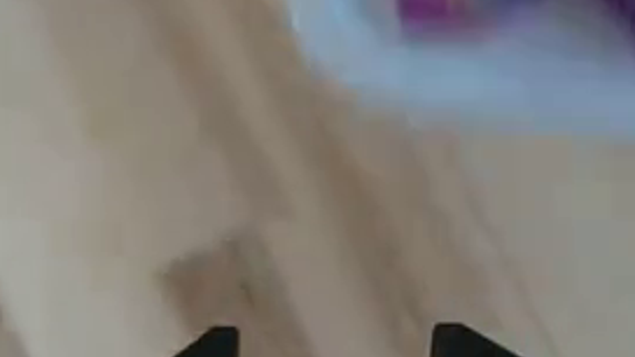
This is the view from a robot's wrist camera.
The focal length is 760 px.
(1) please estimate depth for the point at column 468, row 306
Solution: 0.185 m.
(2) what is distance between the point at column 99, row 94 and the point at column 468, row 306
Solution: 0.111 m.
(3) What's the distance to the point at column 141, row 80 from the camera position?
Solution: 0.203 m.
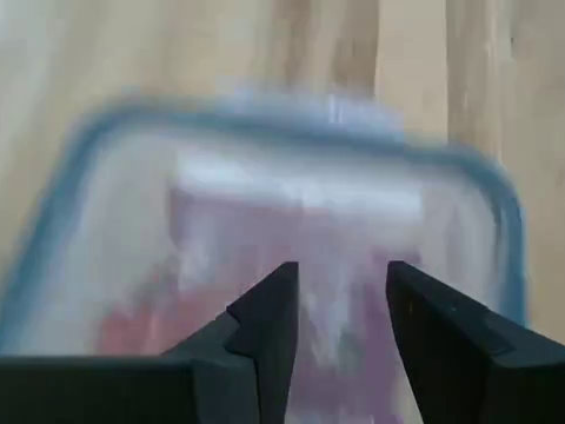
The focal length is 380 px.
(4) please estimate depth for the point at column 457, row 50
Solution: 0.240 m.
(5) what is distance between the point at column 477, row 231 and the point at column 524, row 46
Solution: 0.141 m.
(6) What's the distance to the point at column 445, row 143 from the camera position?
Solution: 0.217 m.
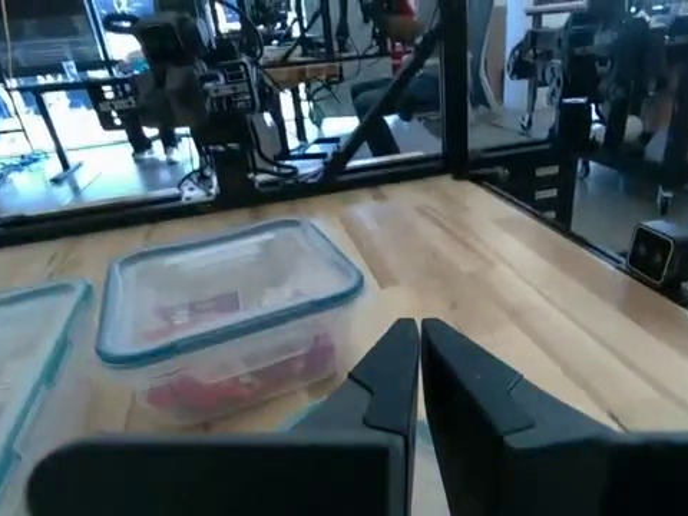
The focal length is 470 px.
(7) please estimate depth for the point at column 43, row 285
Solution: 0.365 m.
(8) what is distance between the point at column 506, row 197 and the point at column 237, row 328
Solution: 0.483 m.
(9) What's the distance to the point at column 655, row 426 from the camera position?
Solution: 0.257 m.
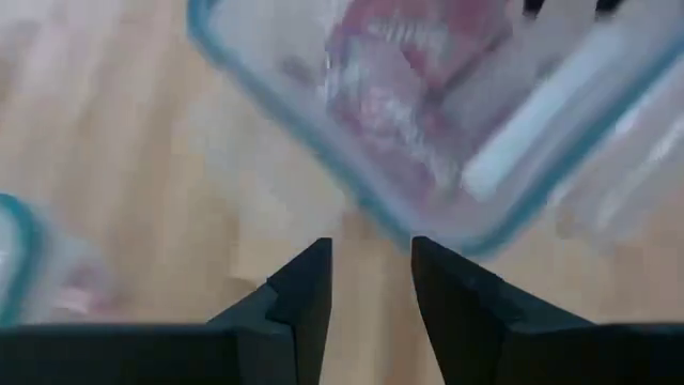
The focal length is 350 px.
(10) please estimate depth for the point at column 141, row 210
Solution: 0.204 m.
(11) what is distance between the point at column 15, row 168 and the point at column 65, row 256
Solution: 0.075 m.
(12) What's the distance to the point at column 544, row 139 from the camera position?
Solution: 0.195 m.
